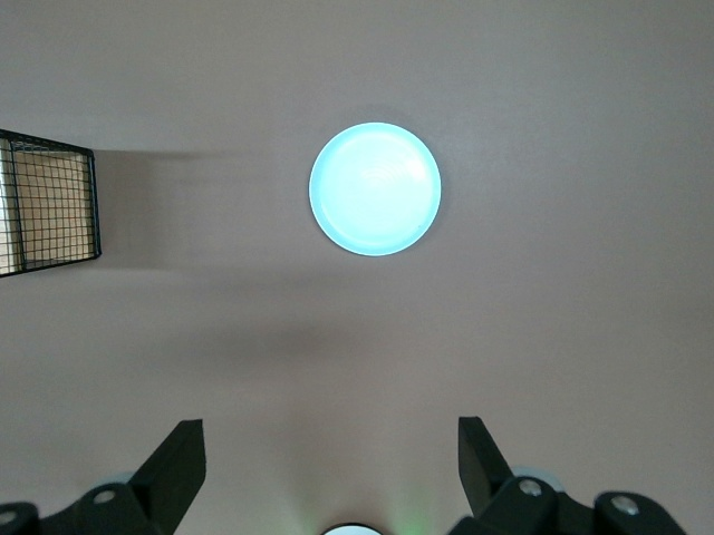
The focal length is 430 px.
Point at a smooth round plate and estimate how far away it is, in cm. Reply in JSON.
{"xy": [375, 181], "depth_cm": 61.5}
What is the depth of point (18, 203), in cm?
52.4
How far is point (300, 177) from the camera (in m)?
0.621
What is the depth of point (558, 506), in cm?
9.9
